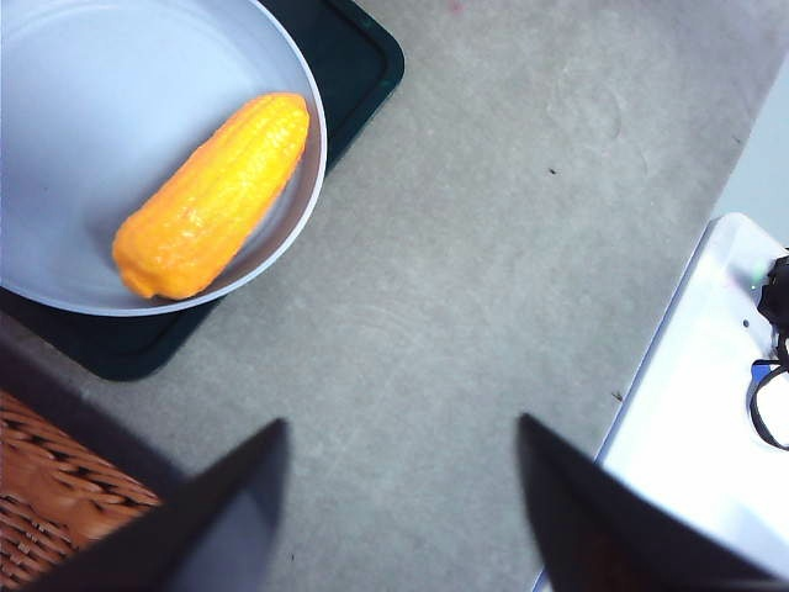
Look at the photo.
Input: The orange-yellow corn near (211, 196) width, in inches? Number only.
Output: 1.9
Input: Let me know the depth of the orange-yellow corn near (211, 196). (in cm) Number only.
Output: 26.9
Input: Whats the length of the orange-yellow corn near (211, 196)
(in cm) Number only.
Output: 12.7
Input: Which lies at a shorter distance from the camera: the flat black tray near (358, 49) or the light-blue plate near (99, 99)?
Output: light-blue plate
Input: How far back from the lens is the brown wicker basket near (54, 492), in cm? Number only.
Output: 22.8
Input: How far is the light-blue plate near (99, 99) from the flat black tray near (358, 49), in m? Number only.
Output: 0.157
